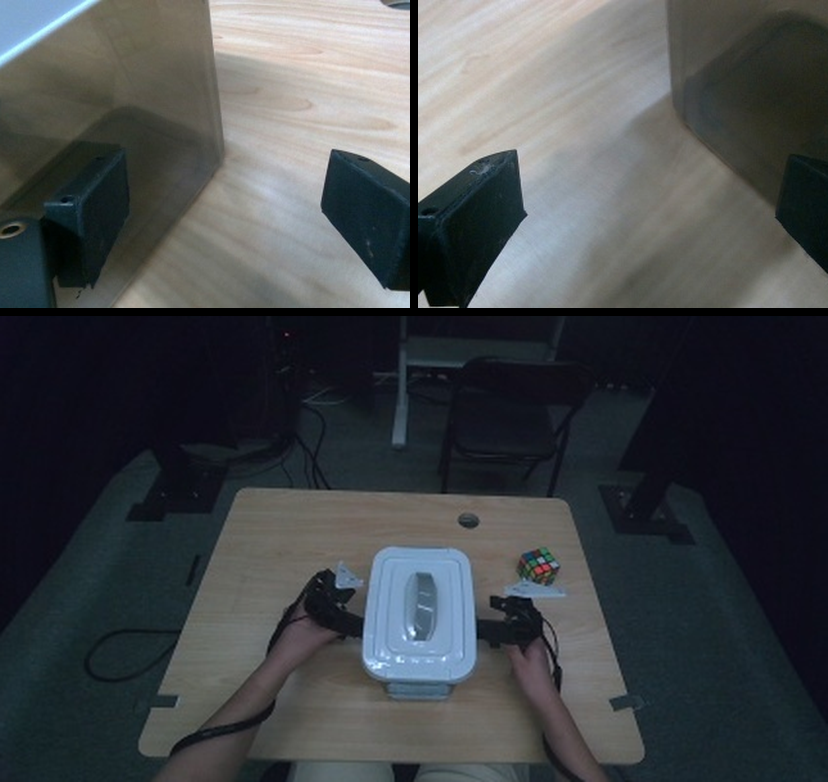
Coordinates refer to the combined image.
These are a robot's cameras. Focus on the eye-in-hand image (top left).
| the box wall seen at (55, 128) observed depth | 8.6 centimetres |
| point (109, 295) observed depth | 13.4 centimetres |
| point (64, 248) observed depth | 6.5 centimetres |
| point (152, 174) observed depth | 11.3 centimetres |
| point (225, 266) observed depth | 14.0 centimetres |
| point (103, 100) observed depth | 8.9 centimetres |
